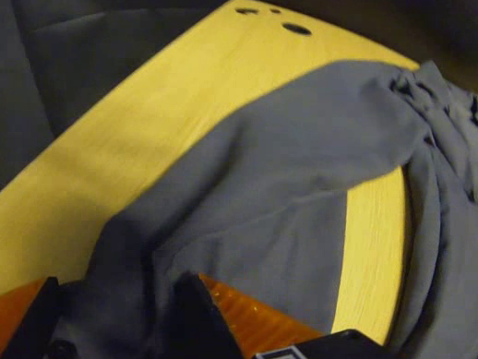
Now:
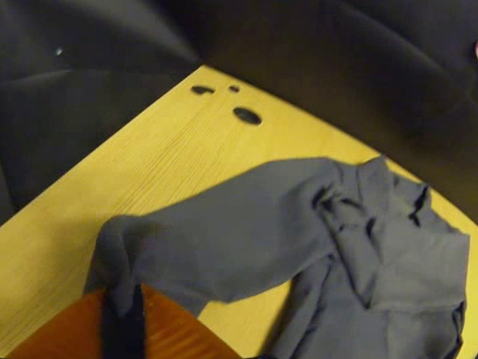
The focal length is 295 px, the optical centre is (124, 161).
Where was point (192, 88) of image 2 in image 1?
[235, 10]
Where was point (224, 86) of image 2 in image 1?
[265, 8]
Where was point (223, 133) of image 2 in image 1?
[280, 41]
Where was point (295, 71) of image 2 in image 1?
out of view
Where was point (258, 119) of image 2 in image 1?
[308, 31]
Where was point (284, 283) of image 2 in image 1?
[396, 169]
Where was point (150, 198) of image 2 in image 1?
[236, 90]
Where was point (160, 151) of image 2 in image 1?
[228, 55]
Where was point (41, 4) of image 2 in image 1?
out of view
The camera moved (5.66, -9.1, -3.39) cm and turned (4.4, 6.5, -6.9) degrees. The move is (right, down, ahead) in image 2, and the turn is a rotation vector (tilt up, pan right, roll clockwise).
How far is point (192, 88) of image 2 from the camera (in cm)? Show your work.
Match in image 1: (235, 10)
Lens distortion: too large to triangulate
Depth by eye: about 52.2 cm
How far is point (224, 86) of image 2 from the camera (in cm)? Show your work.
Match in image 1: (265, 8)
Lens distortion: too large to triangulate
Depth by eye: about 54.4 cm
